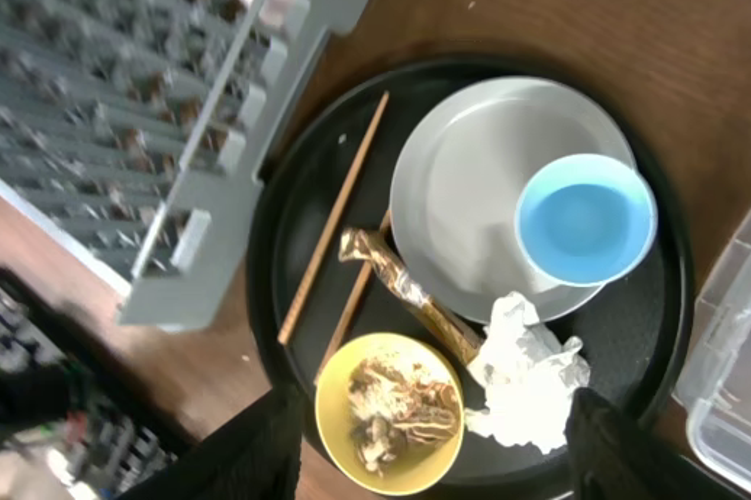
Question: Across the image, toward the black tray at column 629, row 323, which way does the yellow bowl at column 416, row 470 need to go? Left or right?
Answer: Right.

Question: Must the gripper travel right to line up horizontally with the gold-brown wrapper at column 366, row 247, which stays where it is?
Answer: No.

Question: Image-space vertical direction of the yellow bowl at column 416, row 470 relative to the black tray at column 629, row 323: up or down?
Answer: Down.

